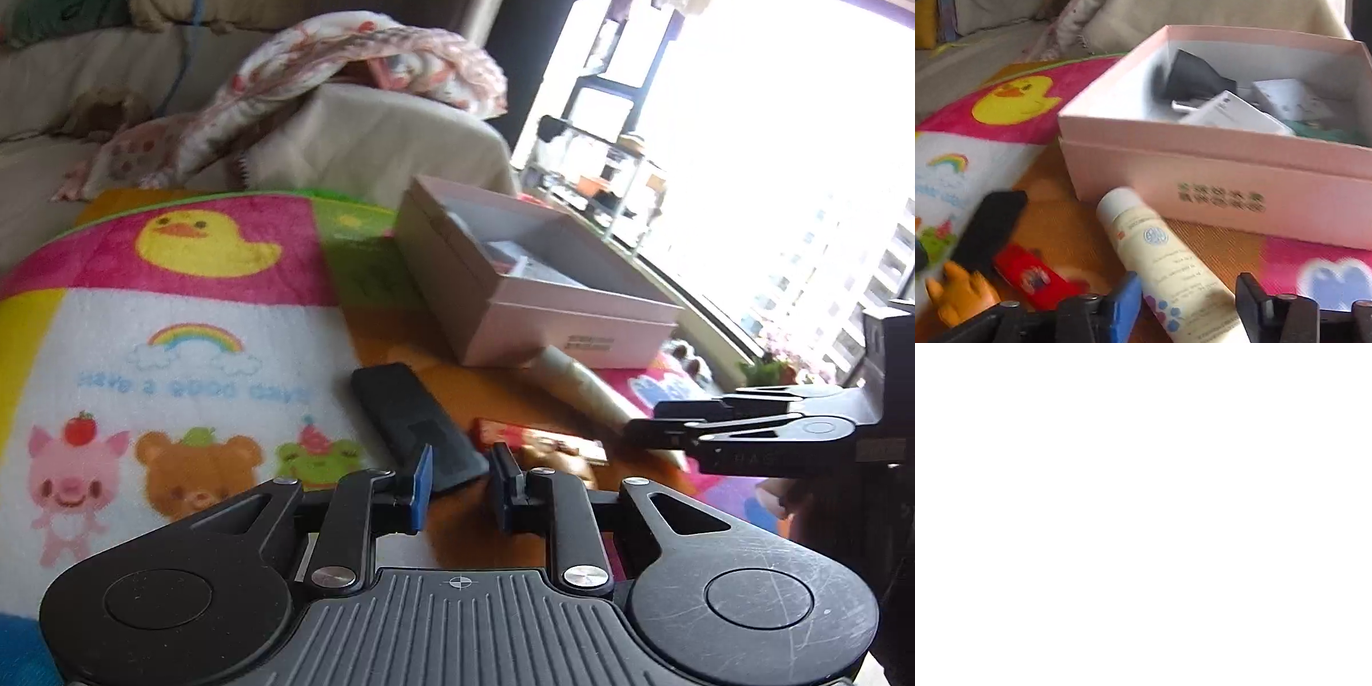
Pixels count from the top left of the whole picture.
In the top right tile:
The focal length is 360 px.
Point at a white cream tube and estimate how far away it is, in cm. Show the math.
Position in the image: (1177, 280)
Opposite edges: (1153, 311), (1209, 269)
Size in pixels = √((1209 - 1153)² + (311 - 269)²) = 70 px
True size ≈ 2.9 cm
Depth = focal length · true size / size in pixels = 360 · 2.9 / 70 = 14.9 cm
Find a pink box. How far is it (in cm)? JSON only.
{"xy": [1230, 183], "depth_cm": 18.8}
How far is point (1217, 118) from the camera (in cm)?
24.1
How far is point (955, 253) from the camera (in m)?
0.20
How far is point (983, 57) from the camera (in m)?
0.79
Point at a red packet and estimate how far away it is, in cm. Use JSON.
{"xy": [1028, 277], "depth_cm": 17.9}
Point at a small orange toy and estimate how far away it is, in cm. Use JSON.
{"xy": [963, 297], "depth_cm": 13.7}
